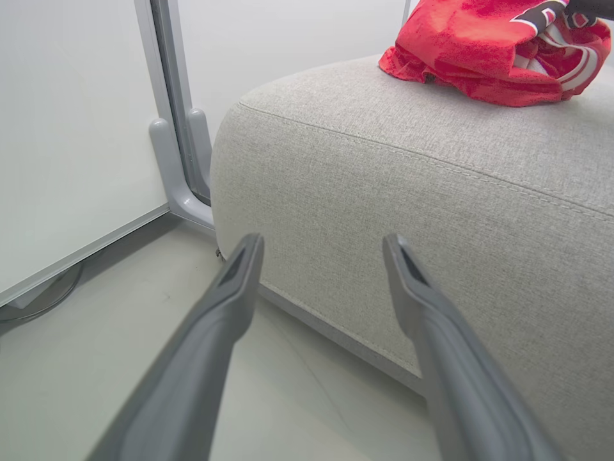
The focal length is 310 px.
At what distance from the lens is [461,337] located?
0.061 m

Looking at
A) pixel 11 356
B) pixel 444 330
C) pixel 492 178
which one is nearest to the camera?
pixel 444 330

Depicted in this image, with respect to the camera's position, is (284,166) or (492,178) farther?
(284,166)

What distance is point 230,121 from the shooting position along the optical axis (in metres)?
0.364

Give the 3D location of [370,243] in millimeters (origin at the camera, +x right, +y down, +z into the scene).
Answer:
(58, 12, 278)

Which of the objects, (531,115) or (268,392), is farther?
(268,392)

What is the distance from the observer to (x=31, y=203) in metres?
0.448

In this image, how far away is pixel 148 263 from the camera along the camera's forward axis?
2.041 feet

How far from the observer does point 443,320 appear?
0.210 feet

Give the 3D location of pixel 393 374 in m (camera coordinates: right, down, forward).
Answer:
(0.105, 0.174, 0.372)

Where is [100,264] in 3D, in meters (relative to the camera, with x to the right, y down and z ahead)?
(-0.390, 0.064, 0.618)

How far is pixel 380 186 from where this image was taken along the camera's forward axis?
258mm

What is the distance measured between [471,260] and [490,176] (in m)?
0.065

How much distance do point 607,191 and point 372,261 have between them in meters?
0.181

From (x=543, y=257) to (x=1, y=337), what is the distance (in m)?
0.705

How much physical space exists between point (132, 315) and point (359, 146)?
469 millimetres

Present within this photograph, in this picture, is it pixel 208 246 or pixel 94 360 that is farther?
pixel 208 246

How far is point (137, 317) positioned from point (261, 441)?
285 millimetres

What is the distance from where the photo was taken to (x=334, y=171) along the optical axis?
0.280 meters

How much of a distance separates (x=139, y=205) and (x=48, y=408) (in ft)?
1.076

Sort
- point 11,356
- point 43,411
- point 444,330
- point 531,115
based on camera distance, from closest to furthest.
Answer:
point 444,330
point 531,115
point 43,411
point 11,356

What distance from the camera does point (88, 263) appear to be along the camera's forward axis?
62.1cm

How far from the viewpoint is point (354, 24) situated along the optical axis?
3.109 ft
